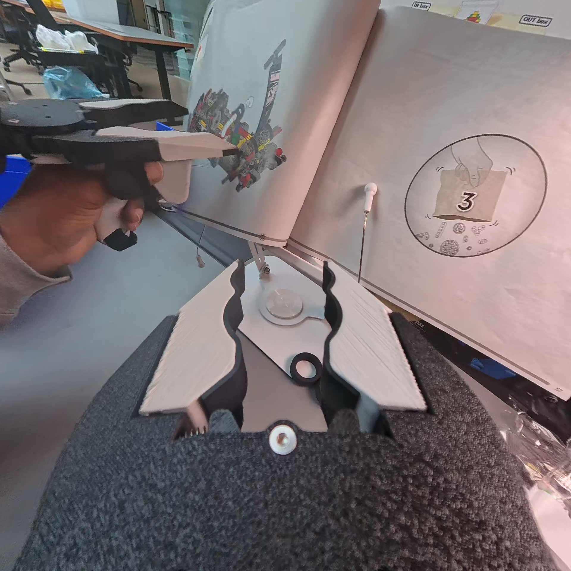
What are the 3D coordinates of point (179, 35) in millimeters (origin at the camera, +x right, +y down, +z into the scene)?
(-2024, -4754, 4561)

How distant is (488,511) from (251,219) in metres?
0.213

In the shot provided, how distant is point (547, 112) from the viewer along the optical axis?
152 mm

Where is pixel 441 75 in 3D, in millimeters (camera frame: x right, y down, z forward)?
(110, -148, 169)

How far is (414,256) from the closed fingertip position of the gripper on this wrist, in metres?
0.117

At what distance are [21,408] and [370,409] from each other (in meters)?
0.383

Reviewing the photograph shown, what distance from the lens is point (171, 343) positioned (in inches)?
3.13

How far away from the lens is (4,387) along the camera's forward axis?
0.274m

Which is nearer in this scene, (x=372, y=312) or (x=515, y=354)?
(x=372, y=312)

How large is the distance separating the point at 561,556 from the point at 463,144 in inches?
14.47

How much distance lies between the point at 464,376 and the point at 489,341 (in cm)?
22.3

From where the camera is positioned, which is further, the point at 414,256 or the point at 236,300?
the point at 414,256

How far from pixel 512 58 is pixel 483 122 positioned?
0.036 metres

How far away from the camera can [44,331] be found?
0.324 meters

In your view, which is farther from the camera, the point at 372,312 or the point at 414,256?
the point at 414,256

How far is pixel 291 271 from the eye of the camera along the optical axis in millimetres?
462

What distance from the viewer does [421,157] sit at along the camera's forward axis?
184mm

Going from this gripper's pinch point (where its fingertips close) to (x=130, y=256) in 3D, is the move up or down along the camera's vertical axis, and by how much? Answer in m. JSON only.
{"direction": "up", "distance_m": 0.039}

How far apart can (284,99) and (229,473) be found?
246 millimetres

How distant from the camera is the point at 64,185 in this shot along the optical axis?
188 millimetres

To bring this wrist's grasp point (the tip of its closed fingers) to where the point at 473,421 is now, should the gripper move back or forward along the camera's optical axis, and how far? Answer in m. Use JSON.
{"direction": "back", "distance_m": 0.094}

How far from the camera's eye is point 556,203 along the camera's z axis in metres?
0.159

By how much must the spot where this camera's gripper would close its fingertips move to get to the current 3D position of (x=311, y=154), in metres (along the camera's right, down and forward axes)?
(0.022, -0.099, 0.054)

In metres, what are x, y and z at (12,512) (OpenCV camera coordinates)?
(-0.240, 0.199, 0.210)

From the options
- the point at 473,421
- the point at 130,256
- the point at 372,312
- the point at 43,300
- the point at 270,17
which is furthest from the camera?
the point at 130,256

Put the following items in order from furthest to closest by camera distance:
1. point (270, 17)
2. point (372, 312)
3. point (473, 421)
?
point (270, 17), point (372, 312), point (473, 421)

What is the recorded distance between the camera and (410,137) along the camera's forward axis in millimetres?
184
